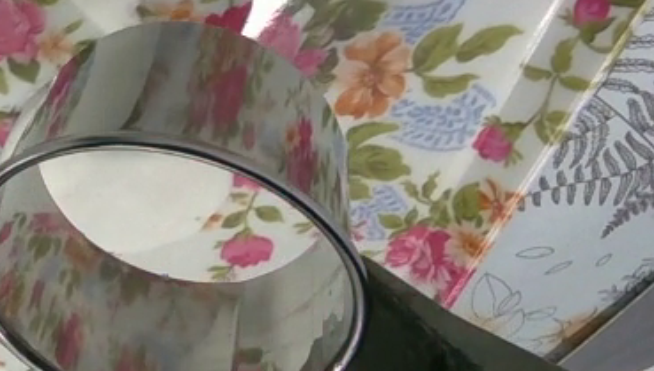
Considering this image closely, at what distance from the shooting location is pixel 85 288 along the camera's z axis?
6.07 inches

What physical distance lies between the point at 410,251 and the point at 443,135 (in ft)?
0.151

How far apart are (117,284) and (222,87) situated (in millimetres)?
63

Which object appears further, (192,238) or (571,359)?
(571,359)

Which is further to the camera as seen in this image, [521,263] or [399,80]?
[521,263]

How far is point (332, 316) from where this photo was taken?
0.461 feet

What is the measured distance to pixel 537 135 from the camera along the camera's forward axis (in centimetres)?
21.5

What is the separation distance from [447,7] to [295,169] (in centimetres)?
9.3

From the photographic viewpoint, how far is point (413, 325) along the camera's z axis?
0.358 feet

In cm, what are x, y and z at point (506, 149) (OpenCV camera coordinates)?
(4.7, -1.0, 22.2)

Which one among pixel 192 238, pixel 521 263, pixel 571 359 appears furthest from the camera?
pixel 571 359

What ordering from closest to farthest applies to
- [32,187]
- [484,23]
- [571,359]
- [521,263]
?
1. [32,187]
2. [484,23]
3. [521,263]
4. [571,359]

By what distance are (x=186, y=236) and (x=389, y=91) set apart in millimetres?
70

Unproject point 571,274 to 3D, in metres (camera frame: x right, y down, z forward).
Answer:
(0.080, 0.030, 0.282)

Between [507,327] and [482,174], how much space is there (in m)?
0.088

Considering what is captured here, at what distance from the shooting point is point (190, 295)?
0.550ft

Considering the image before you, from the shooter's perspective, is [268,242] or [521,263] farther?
[521,263]

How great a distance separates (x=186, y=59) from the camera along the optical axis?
0.122m

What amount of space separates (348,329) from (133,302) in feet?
0.168

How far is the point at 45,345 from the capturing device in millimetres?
138

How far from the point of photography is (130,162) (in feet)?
0.630

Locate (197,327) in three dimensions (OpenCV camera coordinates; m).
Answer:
(-0.027, 0.030, 0.160)

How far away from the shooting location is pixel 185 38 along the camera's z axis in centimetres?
12.6
